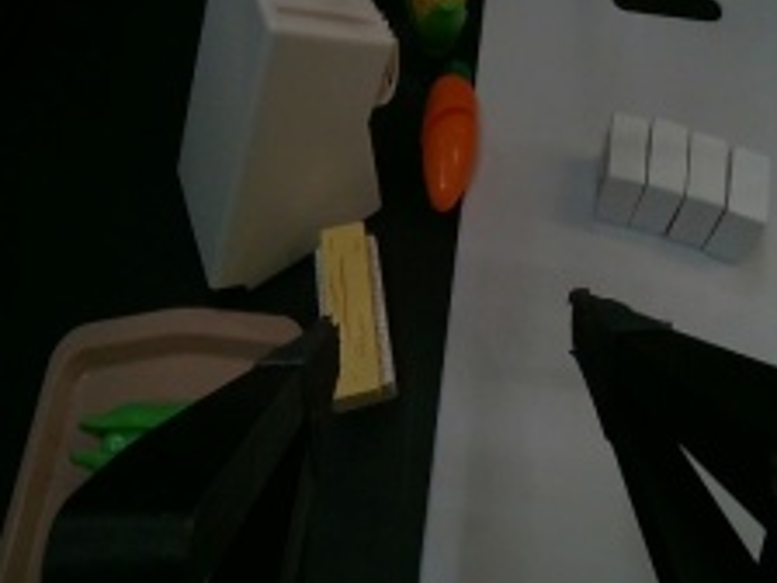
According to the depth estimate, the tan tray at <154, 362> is 12 inches from the camera.
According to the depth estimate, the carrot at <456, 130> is 13 inches from the camera.
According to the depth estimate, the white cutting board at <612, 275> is 13 inches from the camera.
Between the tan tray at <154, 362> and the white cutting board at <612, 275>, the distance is 10 inches.
